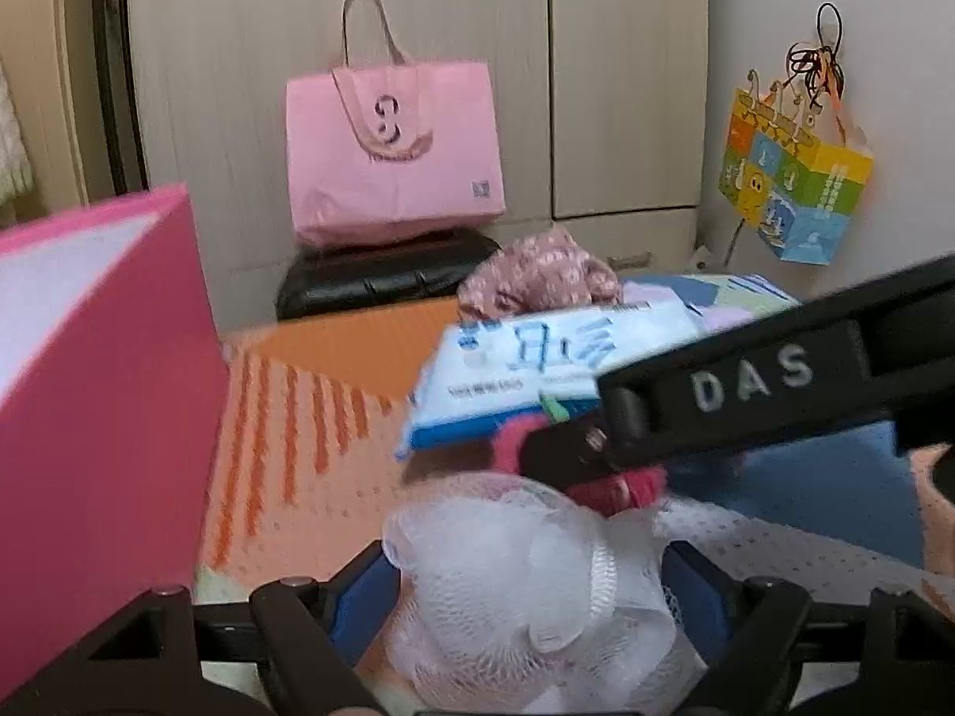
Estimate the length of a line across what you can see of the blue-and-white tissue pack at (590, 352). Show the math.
Physical size ≈ 12.0 cm
Opposite edges: (411, 395), (703, 326)
Apparent size = √((703 - 411)² + (395 - 326)²) = 300 px
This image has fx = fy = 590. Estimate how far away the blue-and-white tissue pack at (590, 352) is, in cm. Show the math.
Depth = focal length · physical size / apparent size = 590 · 12.0 / 300 = 23.6 cm
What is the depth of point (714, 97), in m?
1.030
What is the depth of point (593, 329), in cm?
23.6
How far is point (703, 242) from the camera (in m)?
1.194
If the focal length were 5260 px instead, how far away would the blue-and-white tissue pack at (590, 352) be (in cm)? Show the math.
Depth = focal length · physical size / apparent size = 5260 · 12.0 / 300 = 210.4 cm
